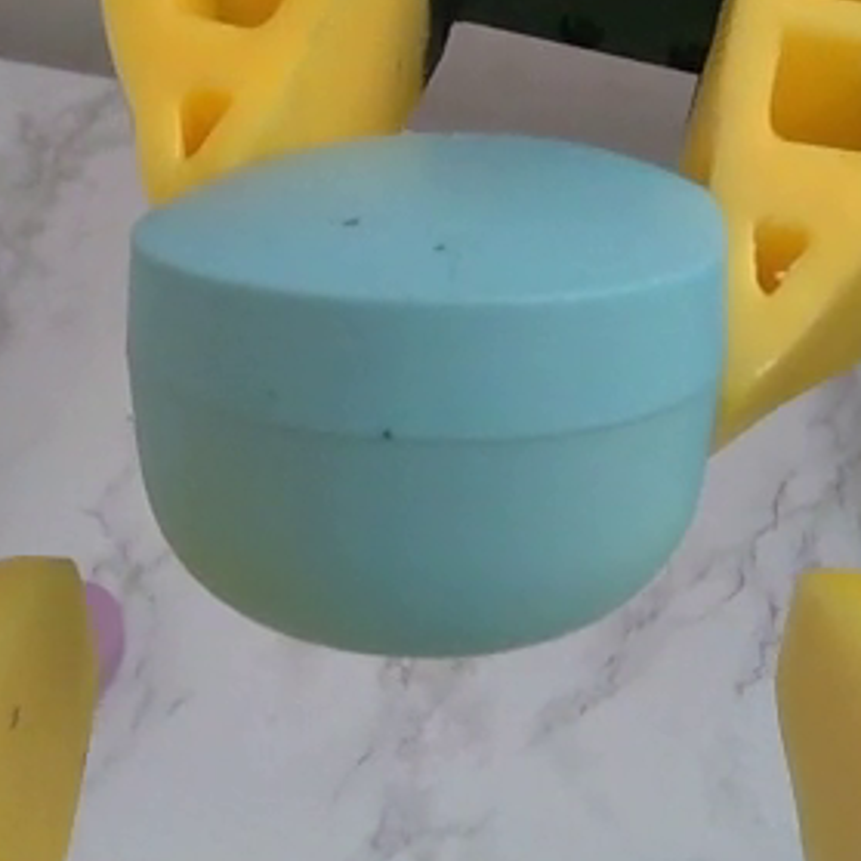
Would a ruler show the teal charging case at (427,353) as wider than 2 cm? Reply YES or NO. YES.
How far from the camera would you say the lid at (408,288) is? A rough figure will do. 6 cm.
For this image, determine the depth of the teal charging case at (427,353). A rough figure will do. 6 cm.
